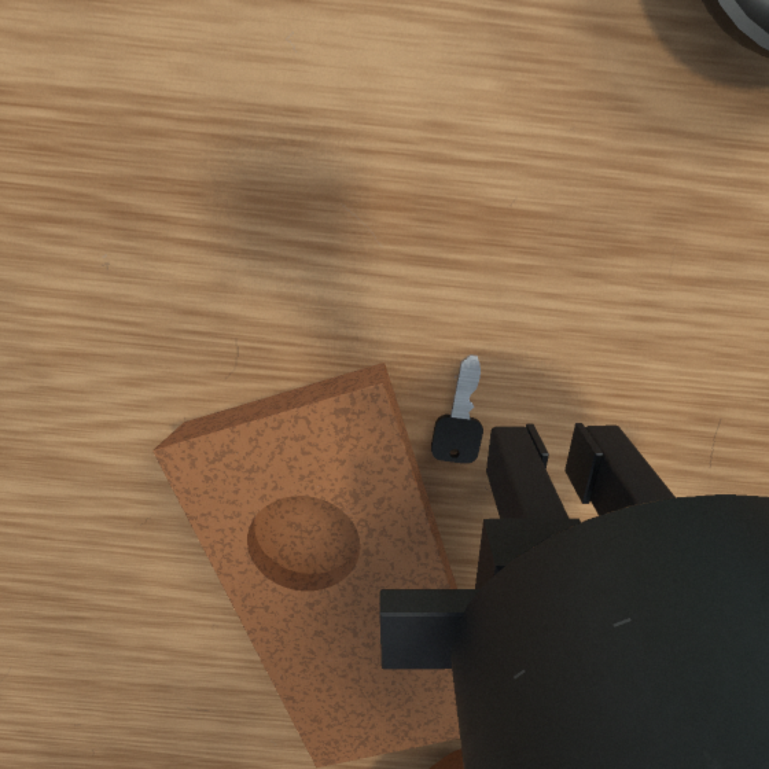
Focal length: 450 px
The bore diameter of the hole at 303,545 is 4 cm.
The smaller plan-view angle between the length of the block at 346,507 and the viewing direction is 19 deg.
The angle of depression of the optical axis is 72 deg.
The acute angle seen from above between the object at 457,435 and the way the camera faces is 6 deg.
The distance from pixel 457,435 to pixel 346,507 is 5 cm.
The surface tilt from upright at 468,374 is 89 deg.
